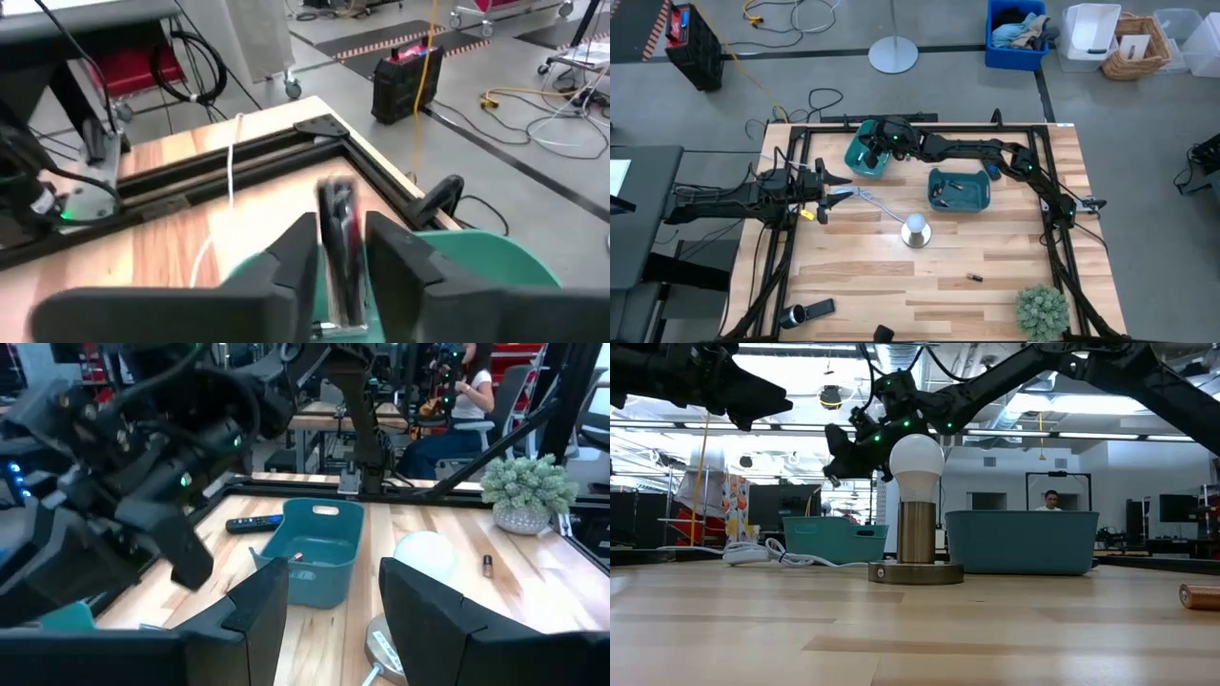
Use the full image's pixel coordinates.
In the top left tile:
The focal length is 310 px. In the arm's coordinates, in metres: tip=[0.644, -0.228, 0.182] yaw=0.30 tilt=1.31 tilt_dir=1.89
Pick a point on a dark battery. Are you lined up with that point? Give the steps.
Dark battery: pixel (339, 206)
Where the gripper would land, going straight down: (339, 225)
Gap right in the image ≈ -0.001 m
Gap up in the image ≈ -0.005 m (as if seen from straight overhead; perspective puts the point's pixel above the landing spot)
Image right, in the arm's axes = (cos(yaw), sin(yaw)) = (cos(0.30), sin(0.30)) = (0.955, 0.296)
Image up, in the arm's axes = (-sin(yaw), cos(yaw)) = (-0.296, 0.955)
Move = gap right · image right + gap up · image up = -0.001 · (0.955, 0.296) + (-0.005) · (-0.296, 0.955) = (0.001, -0.005) m
New position = tip + move = (0.644, -0.228) + (0.001, -0.005) = (0.645, -0.233) m
Distance to move = √(0.001² + (-0.005)²) = 0.005 m
Lined up (within 0.02 m)? 0.005 < 0.02, so yes
